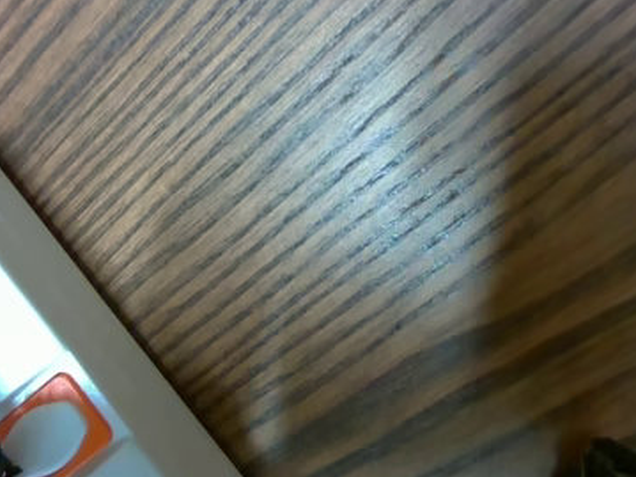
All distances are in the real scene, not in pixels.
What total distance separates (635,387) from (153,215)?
0.304 ft

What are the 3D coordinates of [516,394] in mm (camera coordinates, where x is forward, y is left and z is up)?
(101, -35, -27)

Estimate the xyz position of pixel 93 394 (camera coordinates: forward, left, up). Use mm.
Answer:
(102, 41, -28)

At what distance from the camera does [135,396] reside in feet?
0.353

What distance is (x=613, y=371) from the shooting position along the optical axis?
0.096 metres

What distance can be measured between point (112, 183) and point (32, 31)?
3.5 cm

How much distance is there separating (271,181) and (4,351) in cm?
5.8

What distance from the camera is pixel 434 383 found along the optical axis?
0.343 feet

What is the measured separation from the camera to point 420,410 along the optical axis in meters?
0.106

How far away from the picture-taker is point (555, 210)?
95mm

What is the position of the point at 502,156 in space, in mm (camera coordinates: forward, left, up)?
(96, -30, 13)

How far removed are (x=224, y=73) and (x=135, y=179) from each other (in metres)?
0.028

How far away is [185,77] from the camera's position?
10.9cm

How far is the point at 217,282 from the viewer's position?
0.113m

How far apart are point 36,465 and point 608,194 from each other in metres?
0.108

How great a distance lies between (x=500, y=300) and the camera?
0.326ft

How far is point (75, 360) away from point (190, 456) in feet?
0.093

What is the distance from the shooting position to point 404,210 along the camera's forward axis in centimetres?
10.2
